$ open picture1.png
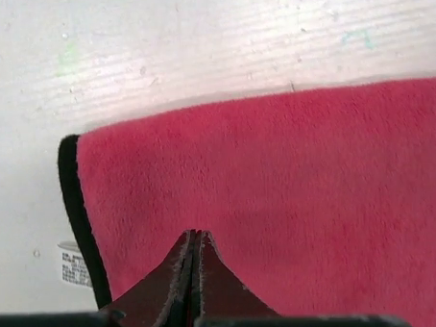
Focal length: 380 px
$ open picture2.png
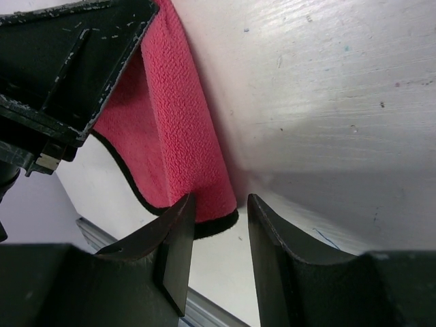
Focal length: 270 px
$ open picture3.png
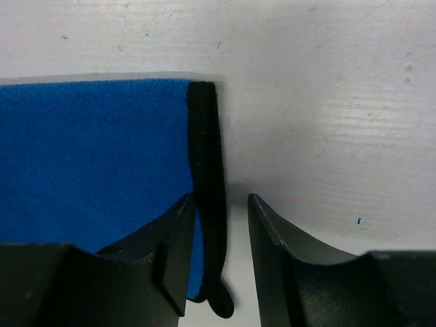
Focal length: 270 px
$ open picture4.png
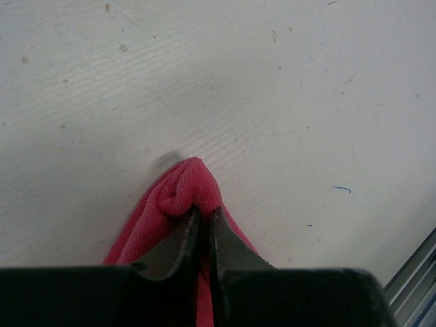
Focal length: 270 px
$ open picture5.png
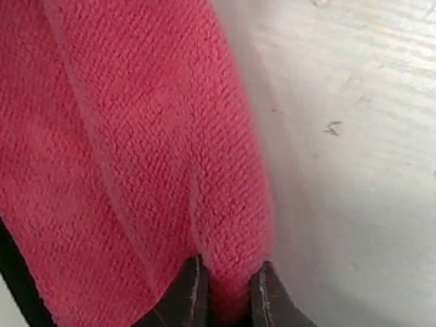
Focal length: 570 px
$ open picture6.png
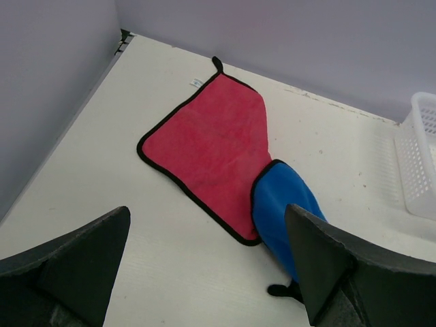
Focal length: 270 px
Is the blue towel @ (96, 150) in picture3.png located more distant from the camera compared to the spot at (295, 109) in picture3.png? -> Yes
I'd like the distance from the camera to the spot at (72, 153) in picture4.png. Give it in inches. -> 4.9
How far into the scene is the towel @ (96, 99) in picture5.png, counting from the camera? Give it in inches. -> 5.9
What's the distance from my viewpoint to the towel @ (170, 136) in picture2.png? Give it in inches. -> 6.0
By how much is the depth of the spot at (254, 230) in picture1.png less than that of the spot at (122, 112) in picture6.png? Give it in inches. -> 12.8
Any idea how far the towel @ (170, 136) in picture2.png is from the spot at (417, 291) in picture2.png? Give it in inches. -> 5.4
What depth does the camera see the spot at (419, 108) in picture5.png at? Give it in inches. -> 6.1
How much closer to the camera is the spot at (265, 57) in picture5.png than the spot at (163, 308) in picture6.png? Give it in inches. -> 7.9
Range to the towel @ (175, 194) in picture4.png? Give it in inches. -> 5.4
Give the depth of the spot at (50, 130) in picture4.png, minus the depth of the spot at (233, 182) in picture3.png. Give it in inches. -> -1.1
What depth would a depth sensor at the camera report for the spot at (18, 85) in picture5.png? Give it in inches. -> 6.6
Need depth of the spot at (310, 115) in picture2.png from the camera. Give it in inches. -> 4.7
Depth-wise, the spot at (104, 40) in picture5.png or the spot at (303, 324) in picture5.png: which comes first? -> spot at (303, 324) in picture5.png
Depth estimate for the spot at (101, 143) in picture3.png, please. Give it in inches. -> 5.8
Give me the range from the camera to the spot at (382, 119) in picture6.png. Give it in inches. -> 24.6
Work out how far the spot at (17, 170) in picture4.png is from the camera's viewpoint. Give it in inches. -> 4.6
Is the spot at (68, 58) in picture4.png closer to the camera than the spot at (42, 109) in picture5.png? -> Yes
